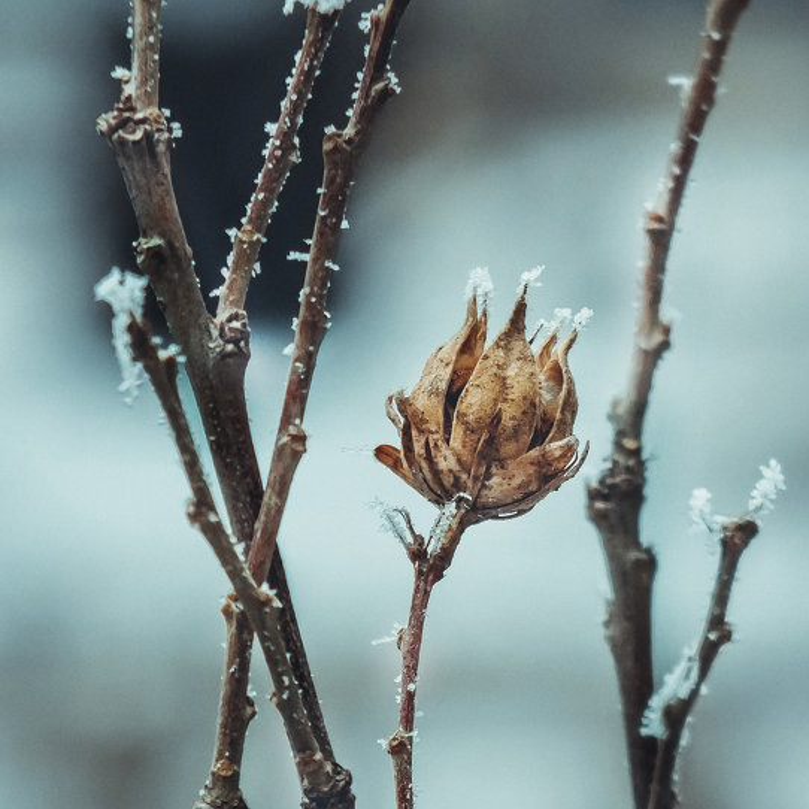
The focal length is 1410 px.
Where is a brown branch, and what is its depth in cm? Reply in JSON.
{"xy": [326, 252], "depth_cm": 15.6}
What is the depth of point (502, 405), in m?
0.16
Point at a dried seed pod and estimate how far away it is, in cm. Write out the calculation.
Position in the image: (488, 418)
Endpoints: (438, 502), (551, 332)
Size in the image = sqrt((551 - 438)^2 + (502 - 332)^2) = 204 px
True size ≈ 2.3 cm
Distance = focal length * true size / size in the image = 1410 * 2.3 / 204 = 15.9 cm
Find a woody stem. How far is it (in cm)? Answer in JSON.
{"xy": [400, 754], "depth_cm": 15.8}
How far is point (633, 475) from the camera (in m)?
0.15
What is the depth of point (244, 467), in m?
0.16
